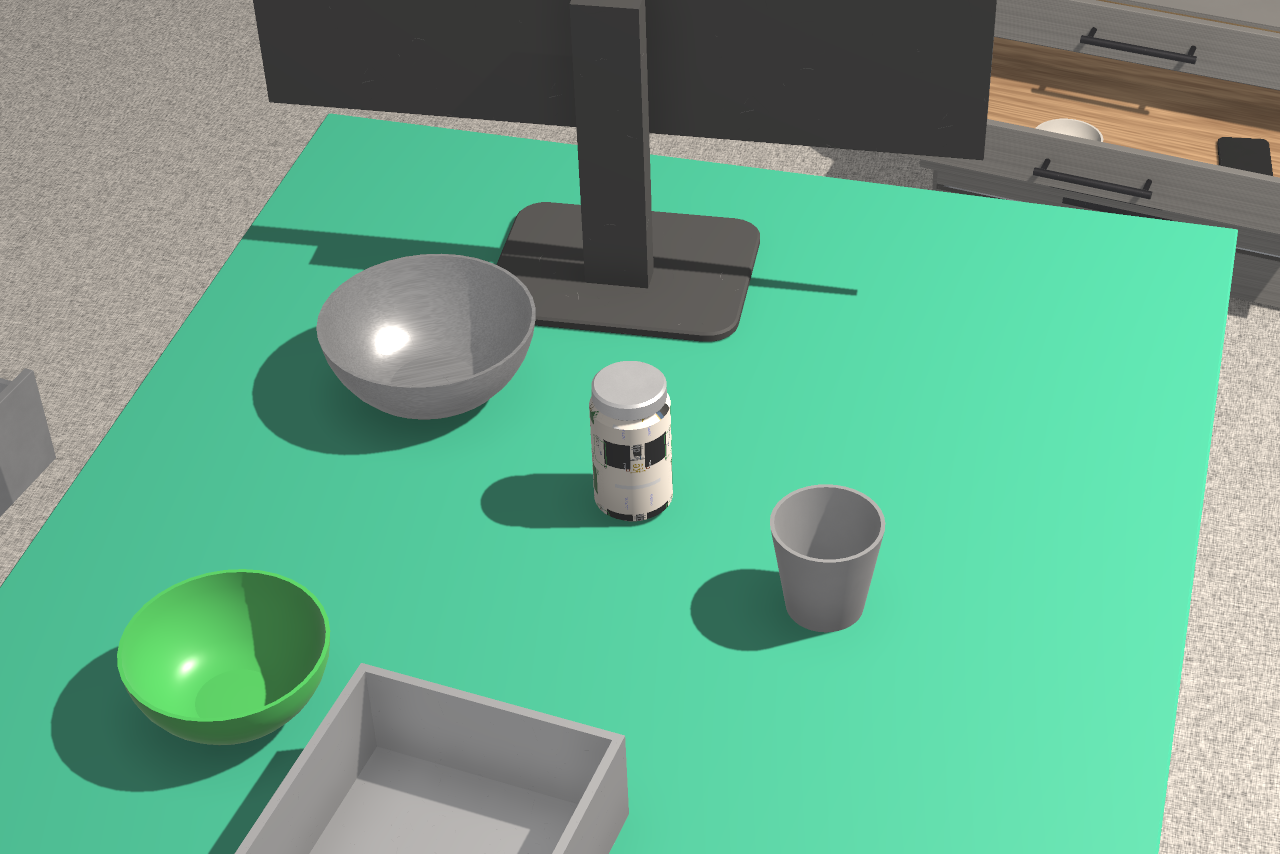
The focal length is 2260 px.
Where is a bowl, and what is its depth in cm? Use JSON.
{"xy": [427, 333], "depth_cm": 188.4}
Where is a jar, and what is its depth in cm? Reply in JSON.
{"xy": [631, 441], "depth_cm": 166.0}
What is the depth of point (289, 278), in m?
1.970
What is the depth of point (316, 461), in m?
1.783
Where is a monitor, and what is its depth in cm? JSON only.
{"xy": [636, 91], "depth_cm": 180.2}
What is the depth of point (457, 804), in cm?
150.8
